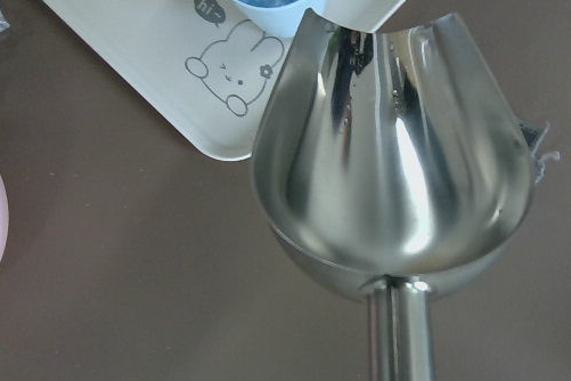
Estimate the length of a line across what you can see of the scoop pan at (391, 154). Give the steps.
Actual span ~ 6.4 cm
Opposite edges: (257, 194), (485, 266)
Span in pixels = sqrt((485 - 257)**2 + (266 - 194)**2) = 239 px
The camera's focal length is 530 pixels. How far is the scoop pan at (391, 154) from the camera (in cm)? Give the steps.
Distance = focal length * actual span / span in pixels = 530 * 6.4 / 239 = 14.2 cm
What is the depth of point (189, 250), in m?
0.386
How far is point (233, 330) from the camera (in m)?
0.385
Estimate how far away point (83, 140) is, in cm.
38.7
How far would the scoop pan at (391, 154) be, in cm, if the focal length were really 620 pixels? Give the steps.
Distance = focal length * actual span / span in pixels = 620 * 6.4 / 239 = 16.6 cm
